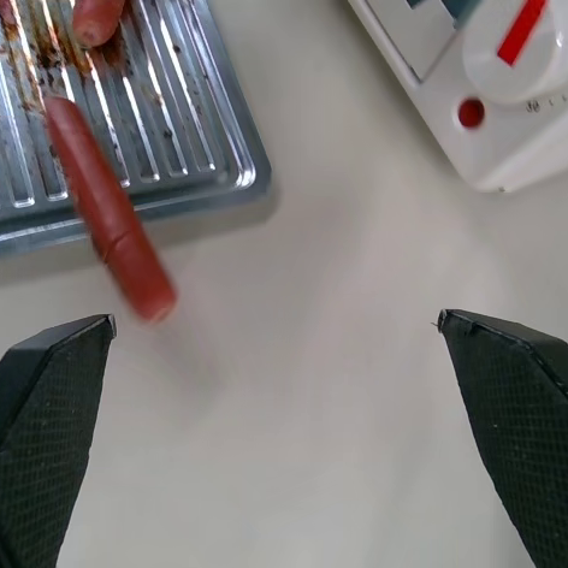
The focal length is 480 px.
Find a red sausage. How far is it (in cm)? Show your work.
Position in the image: (104, 205)
Opposite edges: (83, 219), (126, 197)
Size in pixels = √((126 − 83)² + (219 − 197)²) = 48 px
Real size ≈ 1.6 cm
Distance from the camera = focal length × real size ÷ size in pixels = 480 × 1.6 ÷ 48 = 16.0 cm
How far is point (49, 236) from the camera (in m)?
0.177
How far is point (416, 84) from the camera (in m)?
0.234
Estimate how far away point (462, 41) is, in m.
0.208
